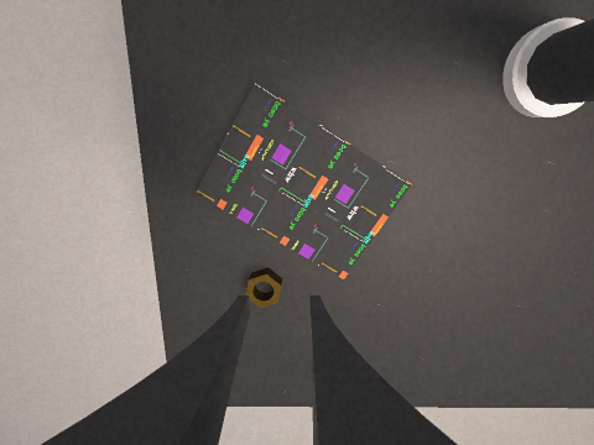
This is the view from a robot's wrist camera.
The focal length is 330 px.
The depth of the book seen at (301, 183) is 36.3 cm.
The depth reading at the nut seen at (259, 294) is 40.2 cm.
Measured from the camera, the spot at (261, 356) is 43.6 cm away.
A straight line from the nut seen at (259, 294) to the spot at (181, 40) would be 28.7 cm long.
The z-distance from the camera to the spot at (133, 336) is 141.8 cm.
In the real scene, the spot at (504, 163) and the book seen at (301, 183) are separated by 22.6 cm, point to point.
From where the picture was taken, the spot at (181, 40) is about 33.7 cm away.
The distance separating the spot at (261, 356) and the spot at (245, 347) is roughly 2.4 cm.
